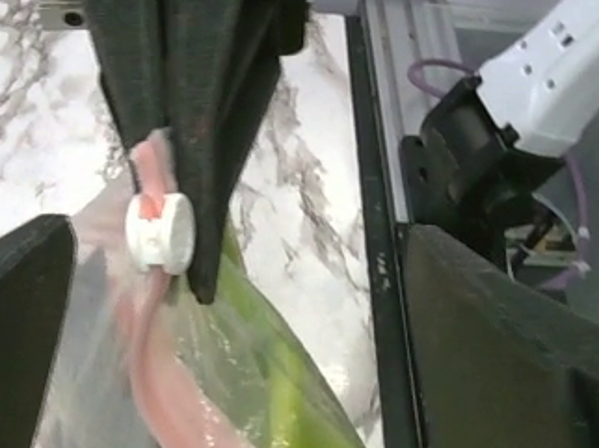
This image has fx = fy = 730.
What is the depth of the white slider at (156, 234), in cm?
16.3
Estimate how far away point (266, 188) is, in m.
0.601
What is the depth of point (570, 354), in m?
0.081
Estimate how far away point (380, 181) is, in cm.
62.1
